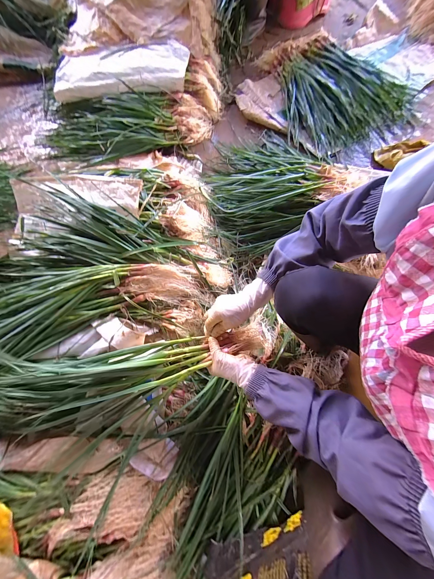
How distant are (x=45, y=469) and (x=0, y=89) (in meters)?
1.656

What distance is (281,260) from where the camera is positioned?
0.394 m

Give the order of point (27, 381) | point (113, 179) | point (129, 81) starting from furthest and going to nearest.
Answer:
point (129, 81), point (113, 179), point (27, 381)

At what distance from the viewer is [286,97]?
0.970 meters

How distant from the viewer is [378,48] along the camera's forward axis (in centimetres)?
100.6

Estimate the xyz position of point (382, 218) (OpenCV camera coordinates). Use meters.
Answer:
(0.194, -0.083, 0.248)

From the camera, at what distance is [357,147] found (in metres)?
0.892

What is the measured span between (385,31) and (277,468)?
6.172ft

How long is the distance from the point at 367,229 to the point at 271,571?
0.837 m

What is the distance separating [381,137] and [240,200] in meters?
0.699

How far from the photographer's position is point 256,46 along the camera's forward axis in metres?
1.061

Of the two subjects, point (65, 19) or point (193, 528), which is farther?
point (65, 19)

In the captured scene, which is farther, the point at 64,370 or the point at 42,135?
the point at 42,135

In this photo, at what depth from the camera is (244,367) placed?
1.299ft

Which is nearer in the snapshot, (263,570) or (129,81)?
(263,570)

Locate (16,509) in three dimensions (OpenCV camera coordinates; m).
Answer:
(-0.428, 0.469, 0.453)

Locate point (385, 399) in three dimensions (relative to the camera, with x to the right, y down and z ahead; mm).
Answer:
(175, 115, 221)

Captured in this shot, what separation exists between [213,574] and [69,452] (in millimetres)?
405

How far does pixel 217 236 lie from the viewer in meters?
0.717

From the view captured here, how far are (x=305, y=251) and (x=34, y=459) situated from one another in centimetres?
72.7

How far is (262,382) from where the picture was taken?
374 millimetres

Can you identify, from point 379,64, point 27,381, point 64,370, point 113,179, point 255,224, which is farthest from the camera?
point 379,64

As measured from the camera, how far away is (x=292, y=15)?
0.992m
